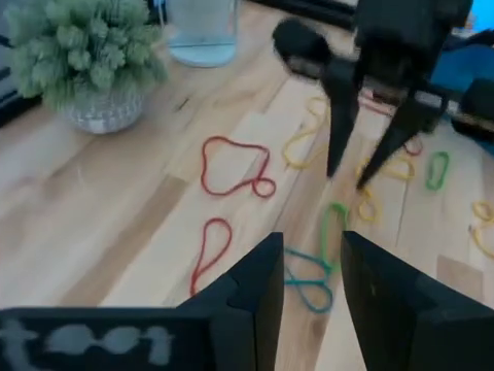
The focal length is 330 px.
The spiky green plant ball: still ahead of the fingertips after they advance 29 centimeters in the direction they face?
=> no
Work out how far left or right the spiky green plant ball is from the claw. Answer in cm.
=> My estimate is 19.1 centimeters left.
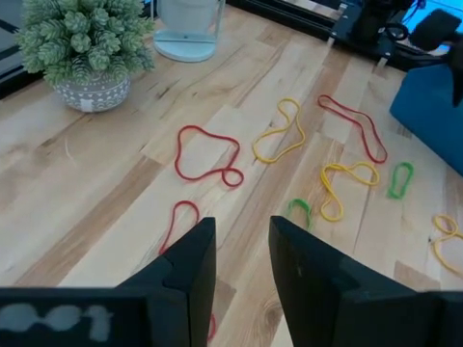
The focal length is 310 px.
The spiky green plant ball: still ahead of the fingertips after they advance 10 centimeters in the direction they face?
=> yes
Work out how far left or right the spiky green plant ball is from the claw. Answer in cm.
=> My estimate is 14.5 centimeters left.
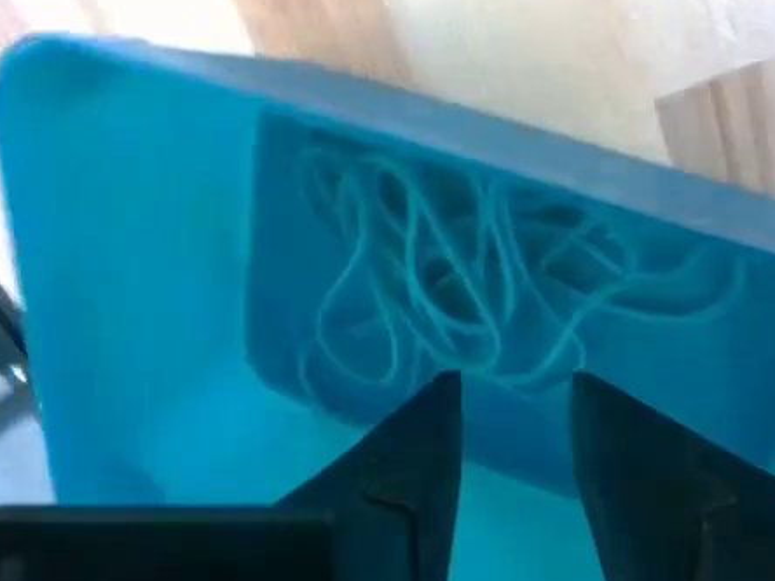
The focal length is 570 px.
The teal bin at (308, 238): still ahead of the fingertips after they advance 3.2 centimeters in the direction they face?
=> yes
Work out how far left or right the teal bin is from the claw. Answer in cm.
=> My estimate is 5.5 centimeters left.
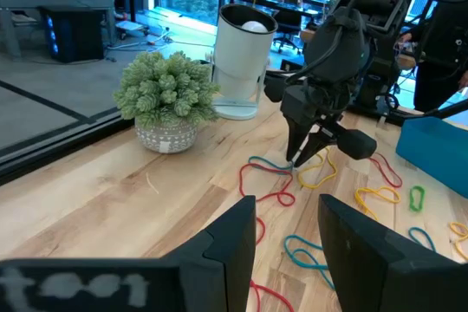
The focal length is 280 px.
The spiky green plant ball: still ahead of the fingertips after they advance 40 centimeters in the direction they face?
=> no
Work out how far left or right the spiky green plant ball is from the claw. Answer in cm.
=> My estimate is 14.2 centimeters left.
